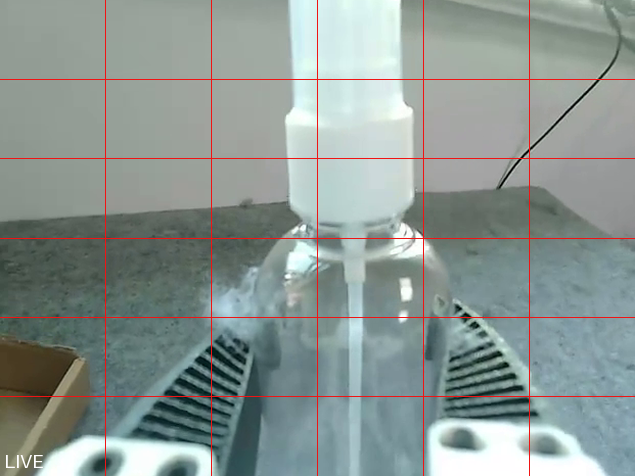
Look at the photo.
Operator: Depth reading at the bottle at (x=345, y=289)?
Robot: approximately 0.088 m
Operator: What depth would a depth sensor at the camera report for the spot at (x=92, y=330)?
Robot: approximately 0.325 m
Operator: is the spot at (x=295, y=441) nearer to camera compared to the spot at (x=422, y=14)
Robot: yep
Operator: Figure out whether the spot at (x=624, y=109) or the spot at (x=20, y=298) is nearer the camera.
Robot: the spot at (x=20, y=298)
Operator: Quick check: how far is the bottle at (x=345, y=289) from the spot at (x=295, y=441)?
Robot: approximately 0.041 m
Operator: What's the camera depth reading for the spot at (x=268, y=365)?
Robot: approximately 0.102 m
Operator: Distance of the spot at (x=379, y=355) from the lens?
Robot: approximately 0.092 m
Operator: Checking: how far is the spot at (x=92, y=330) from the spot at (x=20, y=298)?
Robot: approximately 0.063 m
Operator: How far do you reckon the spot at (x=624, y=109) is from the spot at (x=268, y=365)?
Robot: approximately 0.753 m
